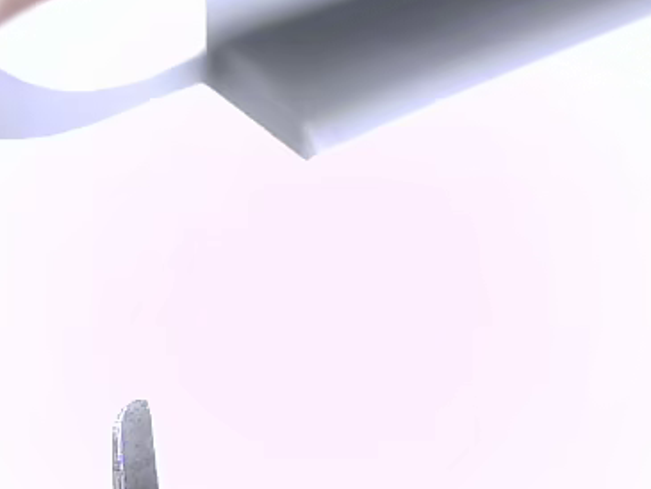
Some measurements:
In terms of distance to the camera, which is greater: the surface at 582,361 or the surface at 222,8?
The surface at 582,361
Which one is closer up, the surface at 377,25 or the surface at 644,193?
The surface at 377,25
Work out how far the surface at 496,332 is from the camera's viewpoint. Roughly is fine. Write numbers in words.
Three hundred fifteen millimetres
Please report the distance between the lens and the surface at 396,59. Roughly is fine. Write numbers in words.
One hundred forty-six millimetres
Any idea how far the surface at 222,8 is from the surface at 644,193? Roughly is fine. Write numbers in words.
Two hundred four millimetres
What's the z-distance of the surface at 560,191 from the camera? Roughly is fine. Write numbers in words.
Two hundred ninety-three millimetres
